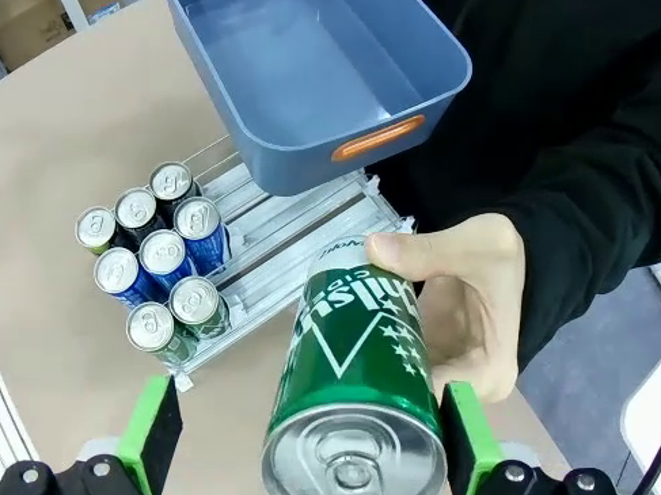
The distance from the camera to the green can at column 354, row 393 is 128 millimetres.
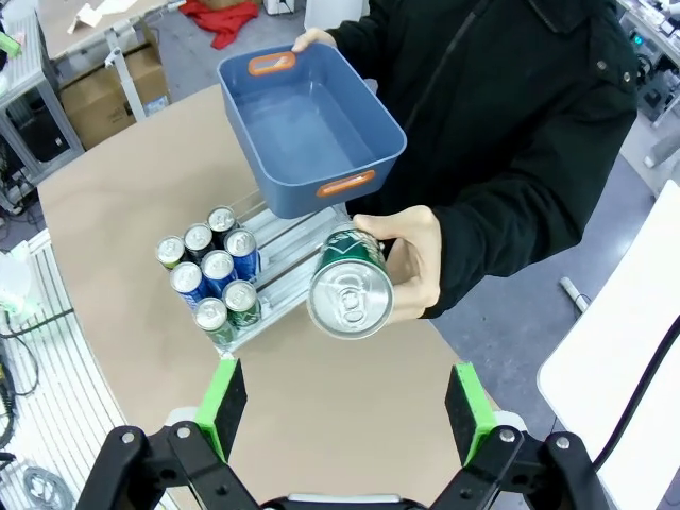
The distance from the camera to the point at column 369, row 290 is 218 millimetres.
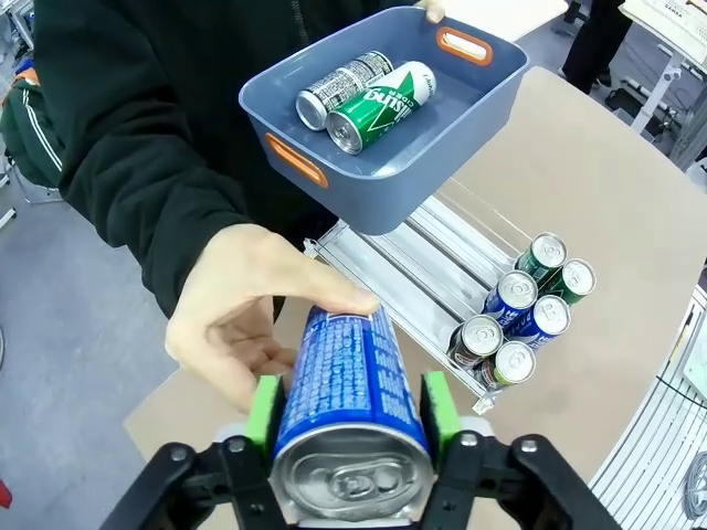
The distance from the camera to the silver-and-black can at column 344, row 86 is 394 millimetres.
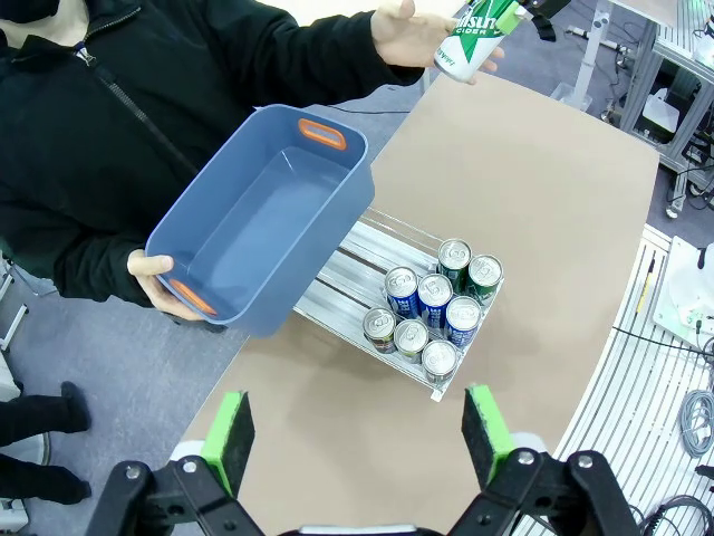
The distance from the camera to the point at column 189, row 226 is 536 millimetres.
